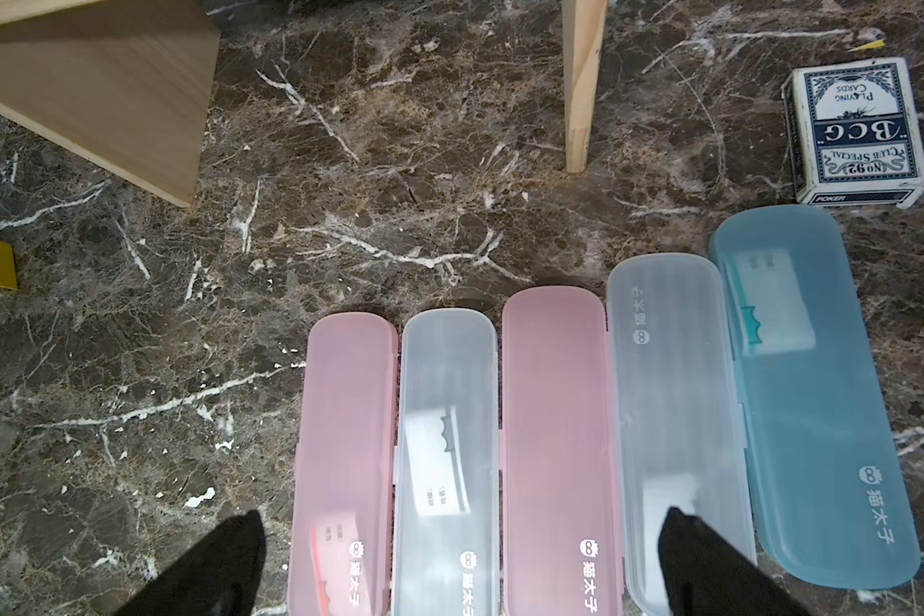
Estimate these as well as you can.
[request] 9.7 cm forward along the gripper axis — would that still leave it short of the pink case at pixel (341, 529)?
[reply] yes
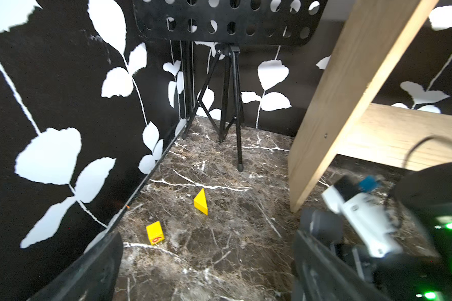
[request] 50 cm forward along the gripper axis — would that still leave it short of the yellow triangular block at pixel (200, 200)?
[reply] no
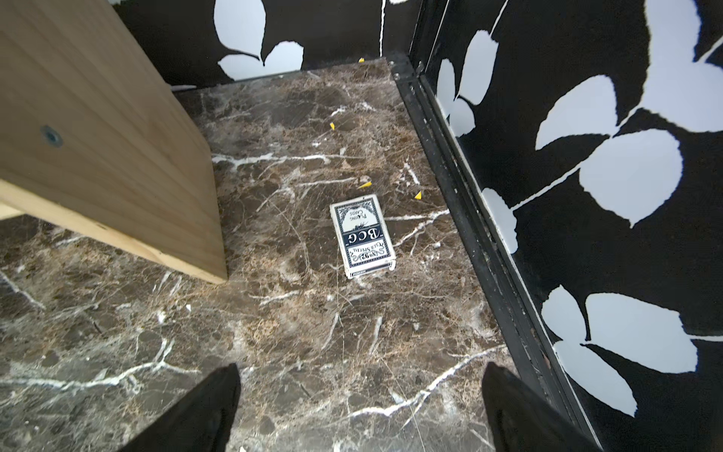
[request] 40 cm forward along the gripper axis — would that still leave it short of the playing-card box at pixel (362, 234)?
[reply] no
